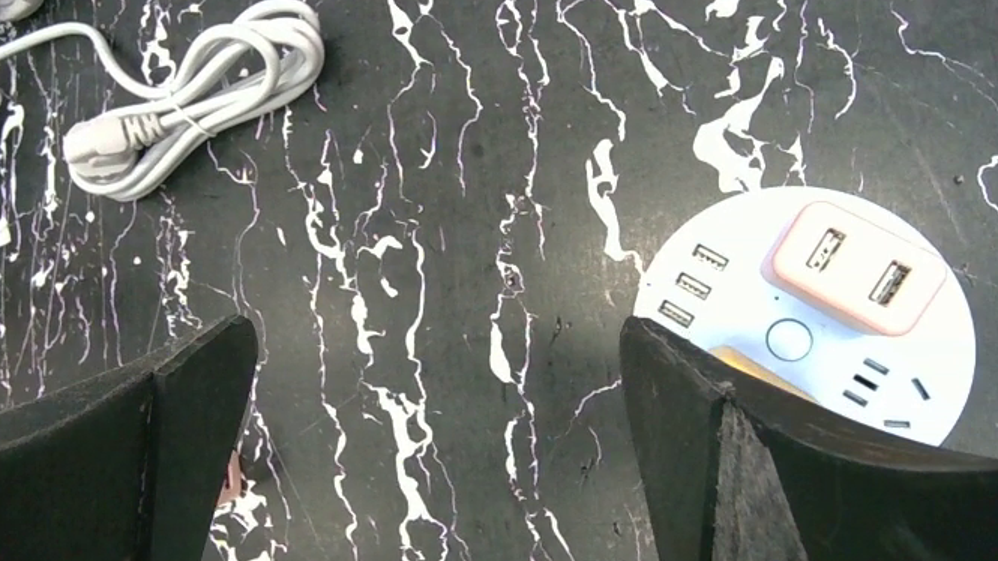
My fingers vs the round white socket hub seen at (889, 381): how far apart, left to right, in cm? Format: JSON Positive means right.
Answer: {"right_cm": 14.8}
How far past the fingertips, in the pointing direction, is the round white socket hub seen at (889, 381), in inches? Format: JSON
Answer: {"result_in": 0.8}
